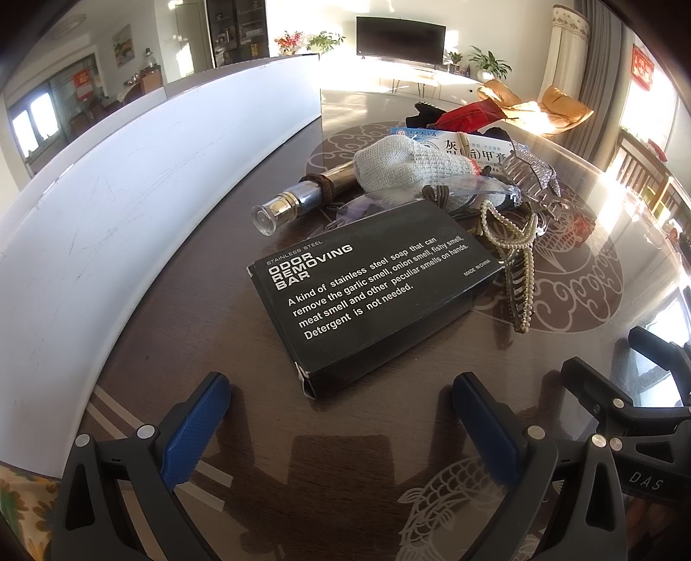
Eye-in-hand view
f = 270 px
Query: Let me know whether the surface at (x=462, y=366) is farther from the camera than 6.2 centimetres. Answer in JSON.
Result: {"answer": true}
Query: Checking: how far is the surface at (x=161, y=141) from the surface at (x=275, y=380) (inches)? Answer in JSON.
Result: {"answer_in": 5.5}
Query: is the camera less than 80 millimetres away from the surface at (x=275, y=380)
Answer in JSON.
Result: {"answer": false}
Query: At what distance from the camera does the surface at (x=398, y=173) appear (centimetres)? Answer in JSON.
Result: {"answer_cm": 13.6}
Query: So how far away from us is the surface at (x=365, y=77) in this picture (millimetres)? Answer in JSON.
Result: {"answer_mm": 1917}
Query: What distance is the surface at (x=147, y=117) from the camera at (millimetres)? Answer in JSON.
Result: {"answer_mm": 86}
